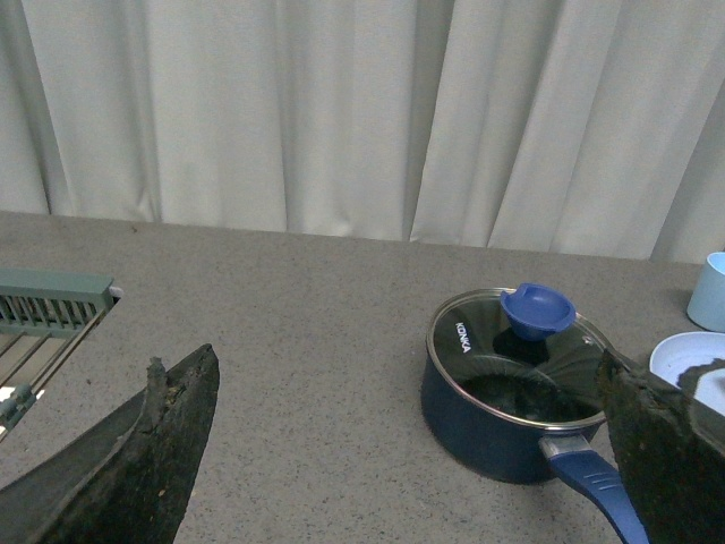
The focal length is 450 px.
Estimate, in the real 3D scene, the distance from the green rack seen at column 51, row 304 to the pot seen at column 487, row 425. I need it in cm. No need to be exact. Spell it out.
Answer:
fifty-seven centimetres
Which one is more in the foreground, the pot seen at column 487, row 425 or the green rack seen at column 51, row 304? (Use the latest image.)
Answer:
the pot
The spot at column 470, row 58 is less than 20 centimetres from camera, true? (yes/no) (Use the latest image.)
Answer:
no
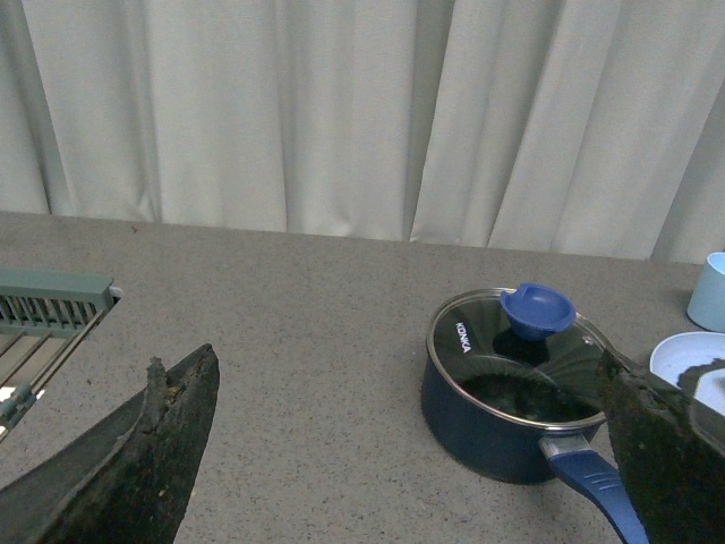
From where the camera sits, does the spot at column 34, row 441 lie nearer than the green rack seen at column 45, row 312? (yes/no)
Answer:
yes
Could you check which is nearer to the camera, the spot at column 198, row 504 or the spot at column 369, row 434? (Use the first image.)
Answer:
the spot at column 198, row 504
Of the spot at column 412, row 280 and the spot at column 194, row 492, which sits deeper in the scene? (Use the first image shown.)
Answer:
the spot at column 412, row 280
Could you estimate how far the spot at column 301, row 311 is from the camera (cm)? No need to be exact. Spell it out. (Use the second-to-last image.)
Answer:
fifty-six centimetres
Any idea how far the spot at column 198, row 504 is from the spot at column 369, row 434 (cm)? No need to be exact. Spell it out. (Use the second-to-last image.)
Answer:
fifteen centimetres
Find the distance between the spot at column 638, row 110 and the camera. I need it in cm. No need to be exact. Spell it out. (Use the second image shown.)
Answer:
sixty centimetres
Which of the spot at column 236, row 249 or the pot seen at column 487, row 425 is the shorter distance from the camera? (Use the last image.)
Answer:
the pot seen at column 487, row 425
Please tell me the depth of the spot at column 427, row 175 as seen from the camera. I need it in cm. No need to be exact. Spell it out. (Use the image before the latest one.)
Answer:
sixty-five centimetres
